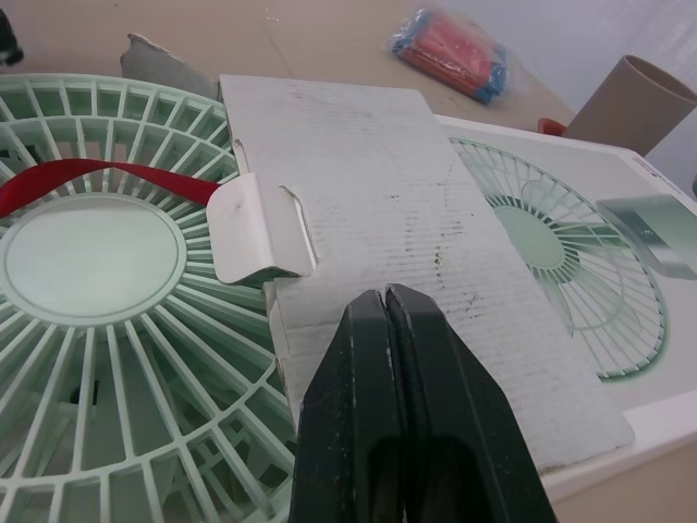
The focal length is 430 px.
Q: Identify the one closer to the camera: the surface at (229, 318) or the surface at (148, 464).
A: surface at (148, 464)
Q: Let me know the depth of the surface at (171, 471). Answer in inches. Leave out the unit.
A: 3
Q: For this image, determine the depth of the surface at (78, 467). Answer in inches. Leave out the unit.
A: 3
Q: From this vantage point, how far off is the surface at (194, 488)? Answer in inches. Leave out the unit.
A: 3
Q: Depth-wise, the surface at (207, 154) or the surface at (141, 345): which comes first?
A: surface at (141, 345)
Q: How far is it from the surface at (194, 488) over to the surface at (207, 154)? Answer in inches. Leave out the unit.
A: 4
